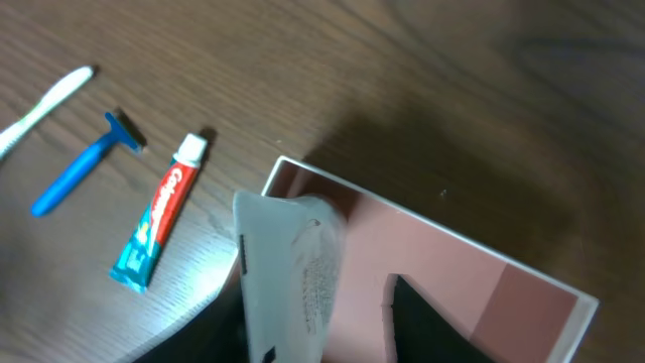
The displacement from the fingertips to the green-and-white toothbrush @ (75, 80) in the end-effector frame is 21.0 cm left, 3.4 cm up and 21.3 cm forward.
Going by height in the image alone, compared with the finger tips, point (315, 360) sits lower.
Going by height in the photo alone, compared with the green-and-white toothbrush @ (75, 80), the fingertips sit lower.
